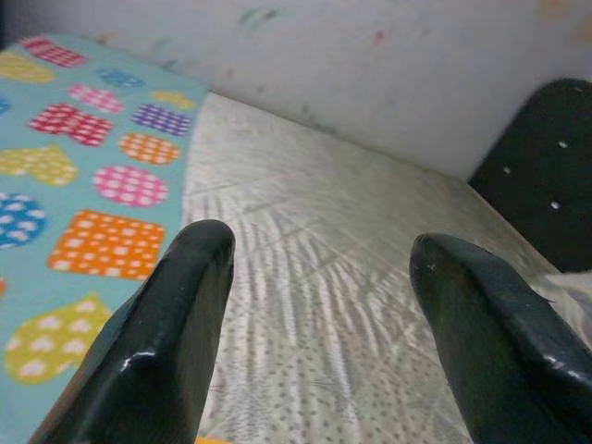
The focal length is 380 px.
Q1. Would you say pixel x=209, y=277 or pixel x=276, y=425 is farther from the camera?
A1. That's pixel x=276, y=425.

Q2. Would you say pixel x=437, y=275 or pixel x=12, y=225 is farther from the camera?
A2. That's pixel x=12, y=225.

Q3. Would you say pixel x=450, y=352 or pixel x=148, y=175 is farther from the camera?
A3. That's pixel x=148, y=175.

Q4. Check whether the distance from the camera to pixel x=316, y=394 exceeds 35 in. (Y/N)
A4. N

